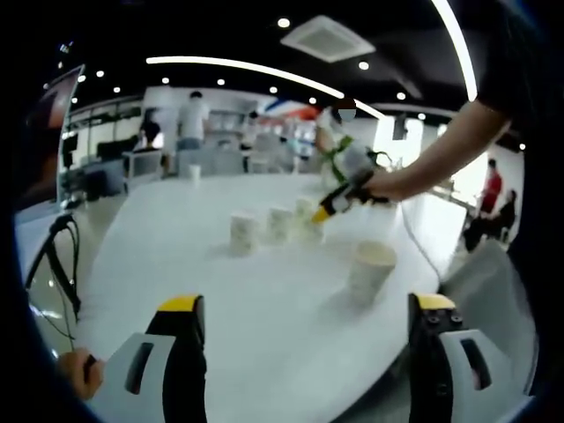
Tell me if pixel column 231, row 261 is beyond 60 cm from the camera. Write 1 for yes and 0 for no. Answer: 0
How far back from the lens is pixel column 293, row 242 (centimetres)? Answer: 45.6 cm
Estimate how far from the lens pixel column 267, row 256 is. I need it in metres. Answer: 0.388 m
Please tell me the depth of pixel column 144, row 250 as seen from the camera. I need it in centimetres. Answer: 30.7 cm
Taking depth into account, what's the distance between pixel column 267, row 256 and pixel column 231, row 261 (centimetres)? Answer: 7.8 cm
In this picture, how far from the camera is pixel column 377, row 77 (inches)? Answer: 115.2 in
